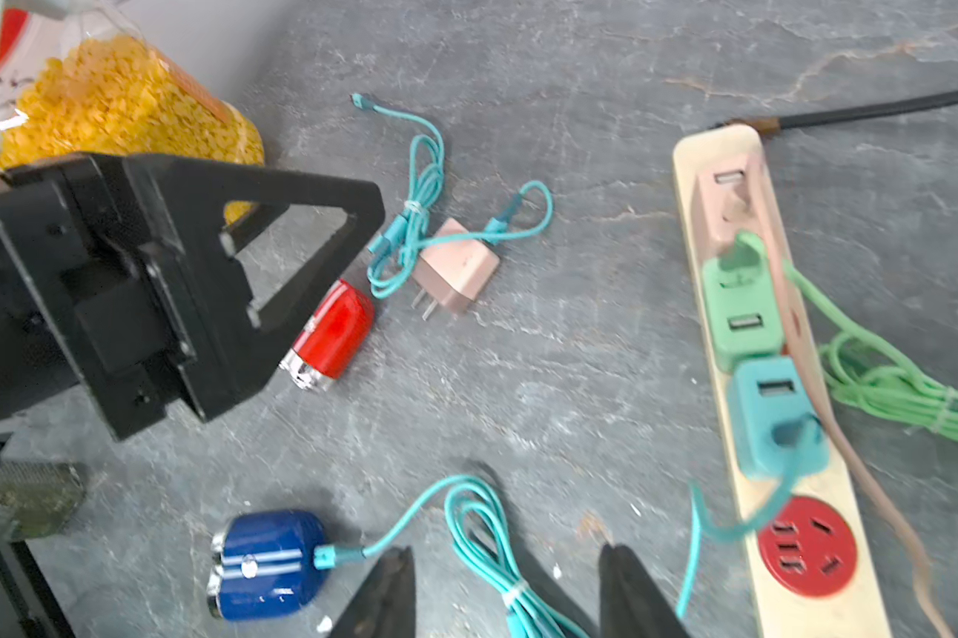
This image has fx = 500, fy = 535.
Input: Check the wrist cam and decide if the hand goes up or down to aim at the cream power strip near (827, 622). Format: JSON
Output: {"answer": "down"}
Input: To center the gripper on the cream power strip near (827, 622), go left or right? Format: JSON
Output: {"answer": "right"}
